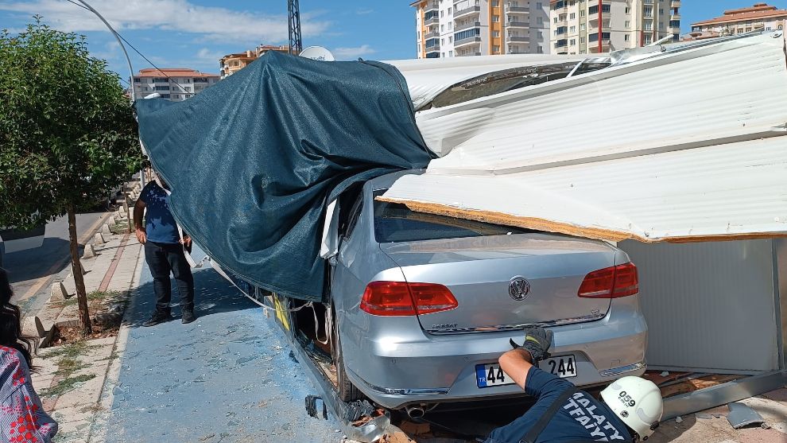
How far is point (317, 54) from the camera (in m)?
6.500
